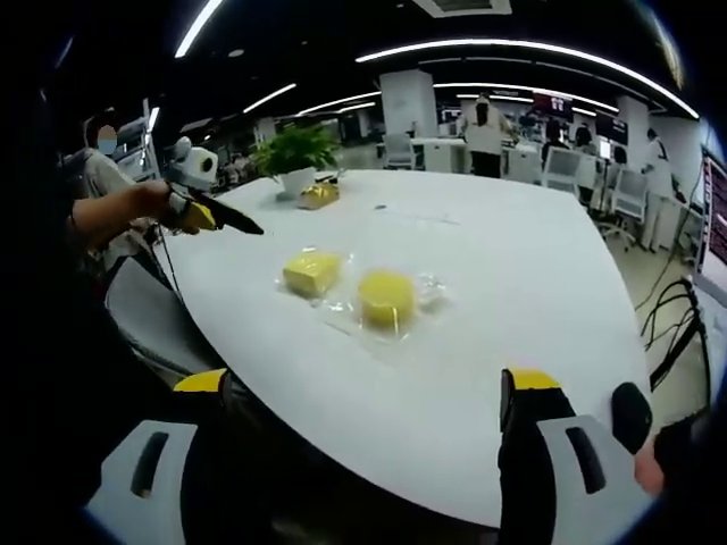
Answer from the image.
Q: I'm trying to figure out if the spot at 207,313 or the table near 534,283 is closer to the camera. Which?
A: table near 534,283
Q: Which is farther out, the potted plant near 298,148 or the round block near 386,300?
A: potted plant
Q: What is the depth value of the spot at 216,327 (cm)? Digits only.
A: 36.2
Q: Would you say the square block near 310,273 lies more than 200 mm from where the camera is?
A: yes
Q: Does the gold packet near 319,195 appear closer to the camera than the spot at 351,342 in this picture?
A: no
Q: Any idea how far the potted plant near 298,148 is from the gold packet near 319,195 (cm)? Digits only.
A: 24.9
